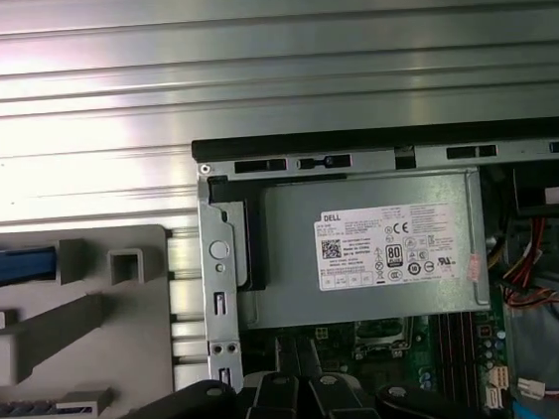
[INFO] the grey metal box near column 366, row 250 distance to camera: 8in
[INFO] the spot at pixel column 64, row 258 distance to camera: 13in
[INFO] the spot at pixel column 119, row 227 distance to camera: 14in
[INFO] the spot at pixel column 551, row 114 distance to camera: 15in
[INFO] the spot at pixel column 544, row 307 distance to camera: 15in
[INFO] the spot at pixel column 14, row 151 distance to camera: 14in
